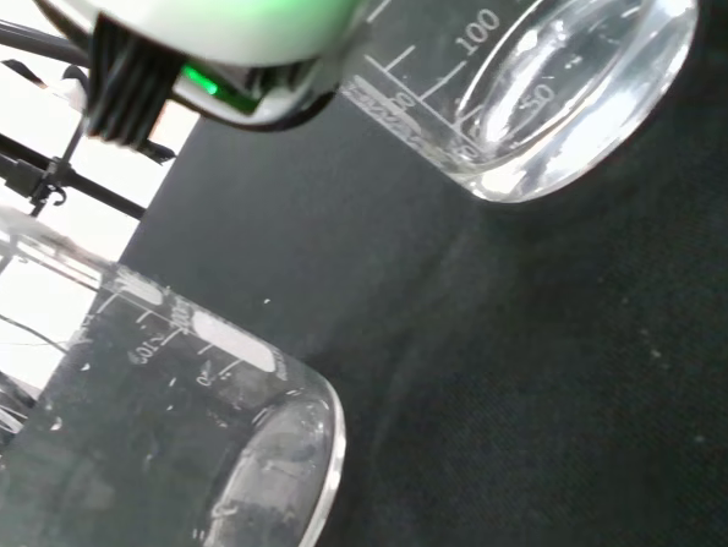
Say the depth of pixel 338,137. Maybe 11.6in.
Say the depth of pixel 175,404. Maybe 5.9in.
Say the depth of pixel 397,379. Maybe 6.4in.
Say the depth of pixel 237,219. Maybe 13.9in.
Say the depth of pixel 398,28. Maybe 5.2in.
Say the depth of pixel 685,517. Maybe 3.6in.
